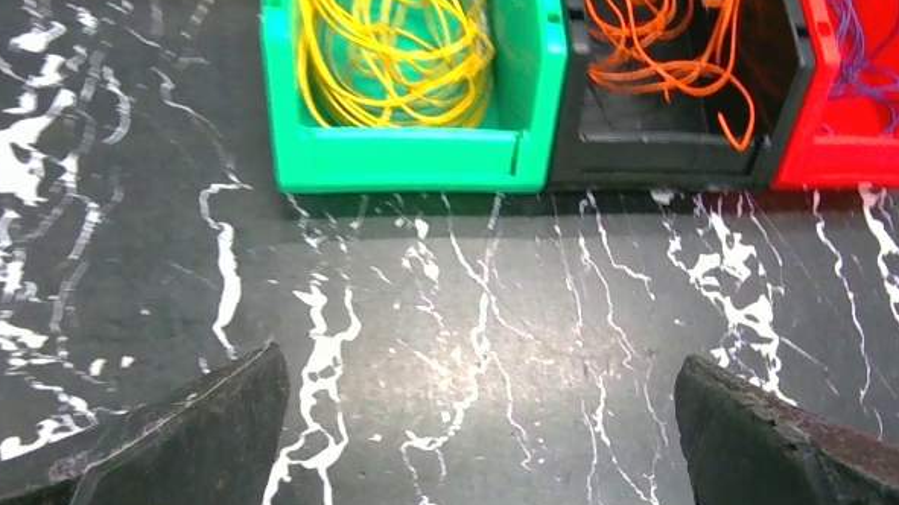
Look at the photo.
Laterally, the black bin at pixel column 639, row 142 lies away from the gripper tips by 74 millimeters to the right.
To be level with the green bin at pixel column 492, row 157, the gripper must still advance 152 millimeters.
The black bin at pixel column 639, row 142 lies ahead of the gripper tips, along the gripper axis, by 166 millimeters.
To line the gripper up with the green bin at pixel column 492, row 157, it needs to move 4 millimeters to the right.
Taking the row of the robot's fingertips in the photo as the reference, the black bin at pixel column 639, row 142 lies above it.
